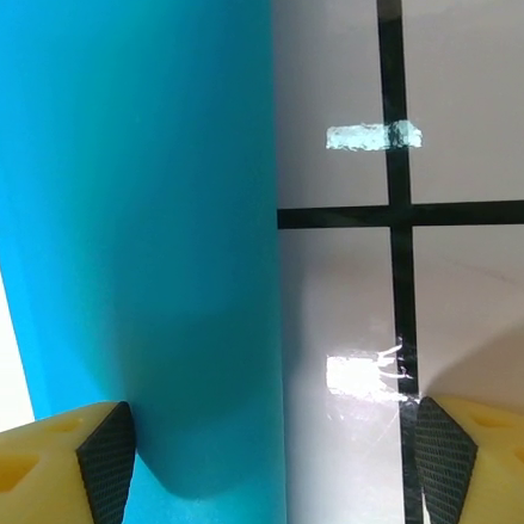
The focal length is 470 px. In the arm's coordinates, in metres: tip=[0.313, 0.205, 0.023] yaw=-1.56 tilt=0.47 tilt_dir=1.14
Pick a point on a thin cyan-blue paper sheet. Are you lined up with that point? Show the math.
Thin cyan-blue paper sheet: pixel (113, 78)
Where the gripper would land: (277, 419)
Error right in the image: about -0.026 m
Error up in the image: about 0.065 m
Image right, in the arm's axes = (cos(yaw), sin(yaw)) = (cos(-1.56), sin(-1.56)) = (0.011, -1.000)
Image up, in the arm's axes = (-sin(yaw), cos(yaw)) = (1.000, 0.011)
Move = error right * image right + error up * image up = -0.026 * (0.011, -1.000) + 0.065 * (1.000, 0.011) = (0.065, 0.027) m
New position = tip + move = (0.313, 0.205) + (0.065, 0.027) = (0.378, 0.232) m
Length of the move = sqrt(0.065^2 + 0.027^2) = 0.070 m
Lined up (within 0.02 m)? 0.070 >= 0.02, so no
